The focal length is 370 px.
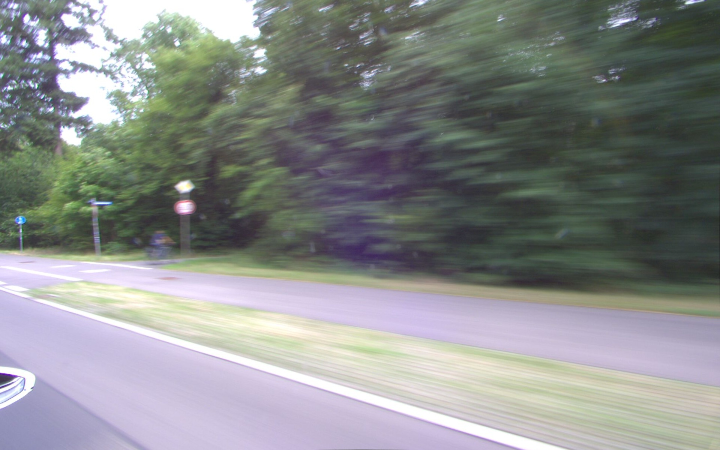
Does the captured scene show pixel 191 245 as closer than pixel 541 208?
No

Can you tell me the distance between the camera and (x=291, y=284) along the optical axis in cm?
1063

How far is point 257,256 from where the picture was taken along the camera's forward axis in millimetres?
16925

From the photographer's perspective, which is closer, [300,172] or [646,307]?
[646,307]

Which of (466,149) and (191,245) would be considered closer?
(466,149)

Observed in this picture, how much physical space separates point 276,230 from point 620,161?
1171 cm

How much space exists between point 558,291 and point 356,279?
522 cm

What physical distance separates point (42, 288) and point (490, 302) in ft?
41.0

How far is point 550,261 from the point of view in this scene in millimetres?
8298

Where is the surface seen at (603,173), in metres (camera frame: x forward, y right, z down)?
(9.87, 6.52, -1.51)

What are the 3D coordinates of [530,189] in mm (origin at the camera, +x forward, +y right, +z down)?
(9106, 4209, -1019)

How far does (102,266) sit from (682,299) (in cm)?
2117

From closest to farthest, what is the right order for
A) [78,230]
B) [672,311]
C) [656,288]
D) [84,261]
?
[672,311] → [656,288] → [84,261] → [78,230]

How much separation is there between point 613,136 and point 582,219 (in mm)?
2908

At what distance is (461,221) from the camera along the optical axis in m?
10.4

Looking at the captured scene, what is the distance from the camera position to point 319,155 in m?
13.2

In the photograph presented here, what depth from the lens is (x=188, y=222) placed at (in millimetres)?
26354

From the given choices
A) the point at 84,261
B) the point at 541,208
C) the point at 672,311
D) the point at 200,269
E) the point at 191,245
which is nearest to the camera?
the point at 672,311

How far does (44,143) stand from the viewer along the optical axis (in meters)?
30.5

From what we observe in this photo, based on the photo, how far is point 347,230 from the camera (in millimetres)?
12935

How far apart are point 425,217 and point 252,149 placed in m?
7.19

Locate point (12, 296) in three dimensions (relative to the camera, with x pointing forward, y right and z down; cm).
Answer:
(954, -902, 162)

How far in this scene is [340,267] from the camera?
1275 centimetres
